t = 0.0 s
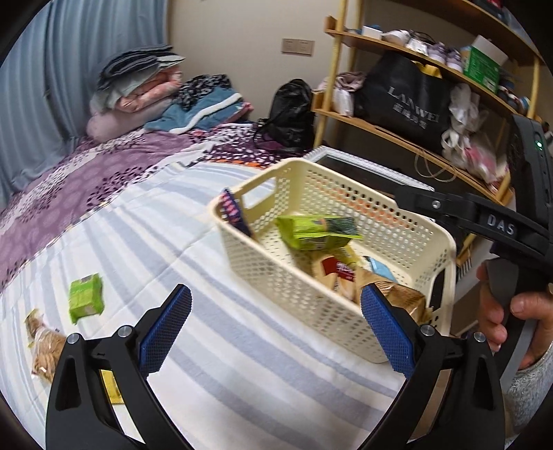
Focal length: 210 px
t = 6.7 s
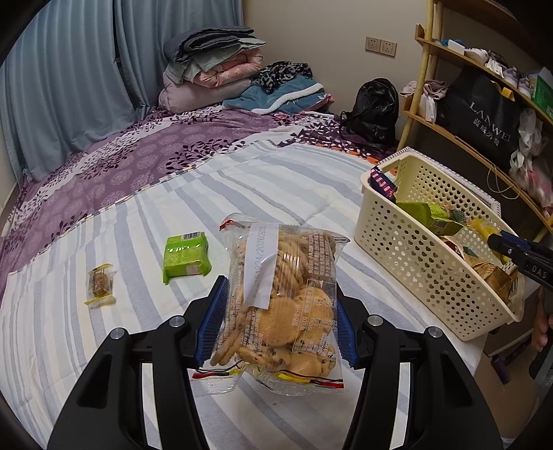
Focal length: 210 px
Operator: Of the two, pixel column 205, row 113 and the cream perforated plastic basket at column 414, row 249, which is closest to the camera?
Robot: The cream perforated plastic basket at column 414, row 249
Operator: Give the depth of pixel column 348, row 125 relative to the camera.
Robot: 89.0 centimetres
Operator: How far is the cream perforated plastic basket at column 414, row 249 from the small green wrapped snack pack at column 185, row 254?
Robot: 29.0 centimetres
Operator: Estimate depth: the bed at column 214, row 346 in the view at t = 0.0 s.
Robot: 21.3 centimetres
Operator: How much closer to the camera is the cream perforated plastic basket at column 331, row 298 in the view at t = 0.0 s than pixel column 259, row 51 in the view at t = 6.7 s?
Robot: 85.9 centimetres
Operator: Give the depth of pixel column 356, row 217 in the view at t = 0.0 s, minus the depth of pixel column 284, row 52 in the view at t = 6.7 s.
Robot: -77.3 centimetres
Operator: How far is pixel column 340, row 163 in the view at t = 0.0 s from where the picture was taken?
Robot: 62.8 centimetres
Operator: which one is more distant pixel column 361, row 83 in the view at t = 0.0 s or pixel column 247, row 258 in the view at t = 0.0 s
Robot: Pixel column 361, row 83 in the view at t = 0.0 s
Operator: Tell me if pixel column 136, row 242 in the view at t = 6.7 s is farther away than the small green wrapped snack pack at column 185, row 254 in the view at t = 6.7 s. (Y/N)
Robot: Y
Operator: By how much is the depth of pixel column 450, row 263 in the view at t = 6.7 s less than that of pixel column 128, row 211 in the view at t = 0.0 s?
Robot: 24.0 centimetres
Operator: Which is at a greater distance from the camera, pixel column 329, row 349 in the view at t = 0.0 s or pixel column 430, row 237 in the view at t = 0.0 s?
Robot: Pixel column 430, row 237 in the view at t = 0.0 s
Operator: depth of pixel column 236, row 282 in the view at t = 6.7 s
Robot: 9.2 centimetres
